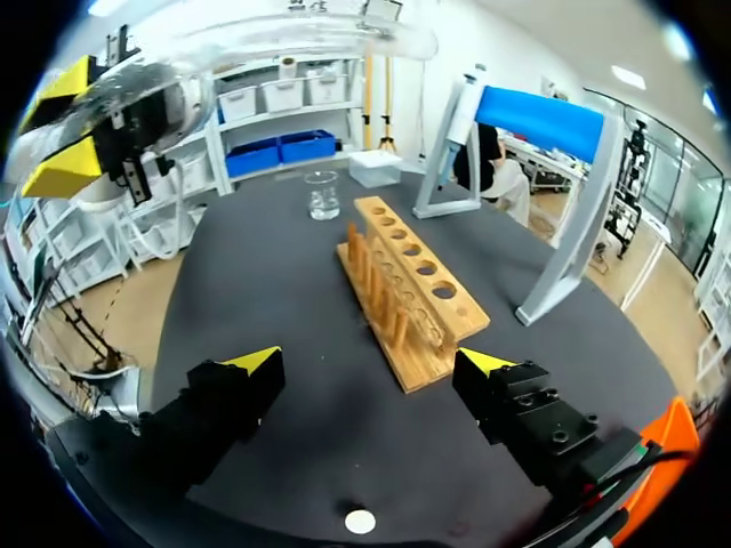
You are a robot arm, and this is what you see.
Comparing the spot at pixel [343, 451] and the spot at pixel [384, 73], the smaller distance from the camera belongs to the spot at pixel [343, 451].
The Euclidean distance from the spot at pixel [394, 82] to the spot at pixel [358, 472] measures 270 centimetres.
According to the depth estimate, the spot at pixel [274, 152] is 149 centimetres from the camera.
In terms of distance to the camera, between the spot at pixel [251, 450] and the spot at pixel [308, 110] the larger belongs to the spot at pixel [308, 110].
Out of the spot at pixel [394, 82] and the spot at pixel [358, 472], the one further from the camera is the spot at pixel [394, 82].
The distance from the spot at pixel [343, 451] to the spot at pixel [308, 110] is 186 centimetres.
